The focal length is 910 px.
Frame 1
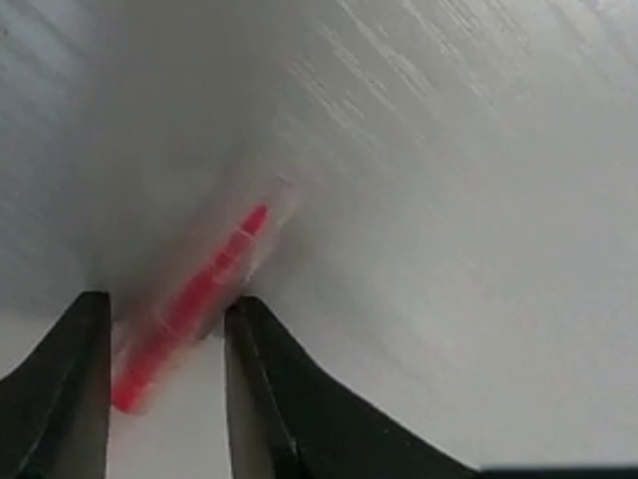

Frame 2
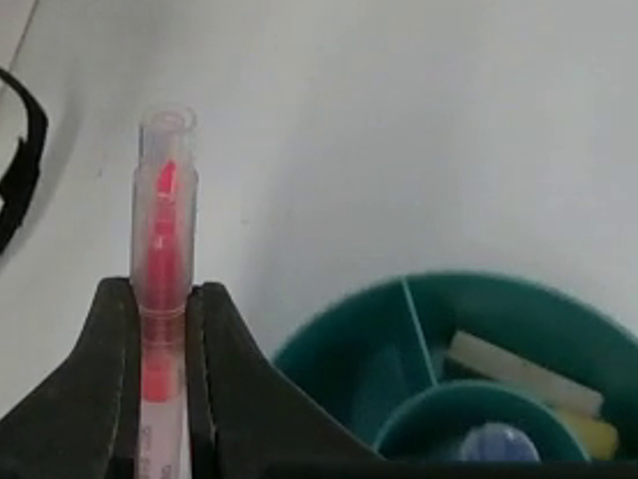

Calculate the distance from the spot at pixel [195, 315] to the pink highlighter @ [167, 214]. roughly 15 mm
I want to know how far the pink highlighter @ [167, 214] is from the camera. Roughly 129 mm from the viewpoint.
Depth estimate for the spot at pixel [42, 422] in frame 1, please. Maybe 88 mm.
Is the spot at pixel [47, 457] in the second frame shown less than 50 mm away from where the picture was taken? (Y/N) N
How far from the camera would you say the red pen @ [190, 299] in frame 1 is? About 148 mm.
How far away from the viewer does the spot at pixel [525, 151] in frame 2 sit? It's about 437 mm away.
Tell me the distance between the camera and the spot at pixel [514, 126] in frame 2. 443 mm, roughly.
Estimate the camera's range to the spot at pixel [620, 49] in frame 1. Approximately 125 mm.
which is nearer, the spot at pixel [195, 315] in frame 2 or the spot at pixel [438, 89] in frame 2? It looks like the spot at pixel [195, 315] in frame 2 is nearer.
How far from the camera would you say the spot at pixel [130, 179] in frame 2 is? The depth is 437 mm.
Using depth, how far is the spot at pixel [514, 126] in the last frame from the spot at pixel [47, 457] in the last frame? 388 mm or so.
